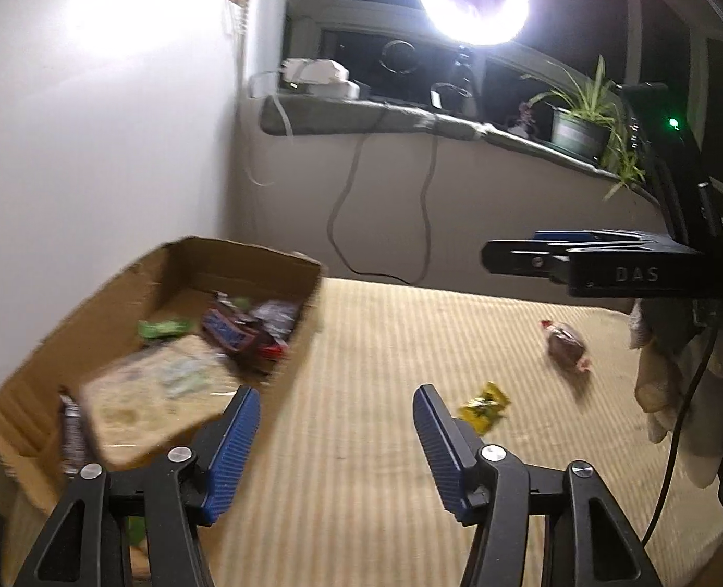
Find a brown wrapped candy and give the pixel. (565, 347)
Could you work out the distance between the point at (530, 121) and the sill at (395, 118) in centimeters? 91.5cm
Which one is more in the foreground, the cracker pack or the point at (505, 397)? the cracker pack
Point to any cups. no cups in this image
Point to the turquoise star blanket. can't see any turquoise star blanket
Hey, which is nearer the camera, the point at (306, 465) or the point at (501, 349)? the point at (306, 465)
